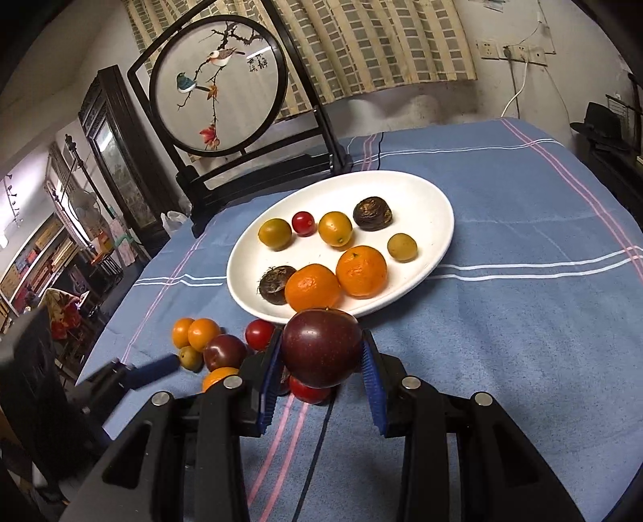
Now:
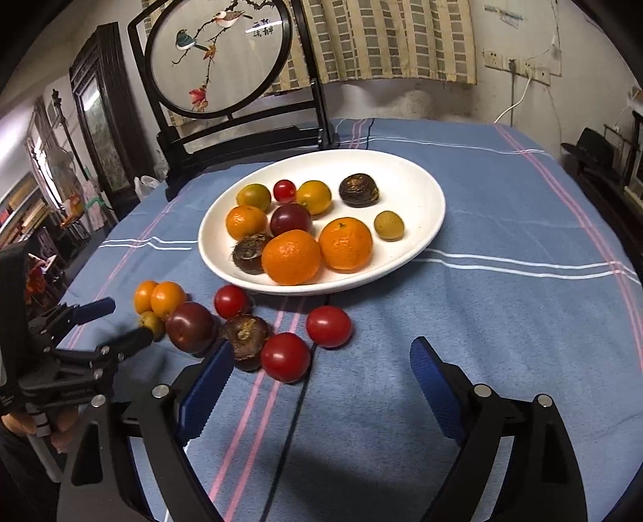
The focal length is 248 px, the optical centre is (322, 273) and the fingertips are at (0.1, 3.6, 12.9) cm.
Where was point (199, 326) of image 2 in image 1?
[233, 357]
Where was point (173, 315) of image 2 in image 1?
[209, 345]
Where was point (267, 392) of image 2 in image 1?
[297, 413]
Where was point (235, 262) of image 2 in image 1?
[262, 295]
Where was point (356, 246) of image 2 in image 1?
[369, 274]
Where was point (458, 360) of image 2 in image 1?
[472, 373]
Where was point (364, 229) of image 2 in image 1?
[377, 256]
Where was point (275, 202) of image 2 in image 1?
[295, 234]
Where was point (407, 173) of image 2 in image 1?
[416, 190]
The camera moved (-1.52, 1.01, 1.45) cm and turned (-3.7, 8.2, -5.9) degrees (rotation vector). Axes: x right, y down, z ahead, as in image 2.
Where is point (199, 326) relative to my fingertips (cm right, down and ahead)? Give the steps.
In image 1: (233, 357)
Lens distortion: too large to triangulate
Depth ≈ 16.3 cm
Right of the camera ≈ -9.0 cm
Down from the camera ≈ 3.9 cm
Offset = (right, down, depth) − fingertips = (-9.0, 3.9, 16.3) − (0.1, 3.6, 12.9) = (-9.1, 0.3, 3.4) cm
Between the fingers? no
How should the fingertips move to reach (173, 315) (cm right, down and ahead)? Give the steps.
In image 1: (209, 345)
Lens distortion: too large to triangulate
Depth ≈ 16.4 cm
Right of the camera ≈ -11.5 cm
Down from the camera ≈ 3.3 cm
Offset = (right, down, depth) − fingertips = (-11.5, 3.3, 16.4) − (0.1, 3.6, 12.9) = (-11.6, -0.3, 3.5) cm
Between the fingers? no
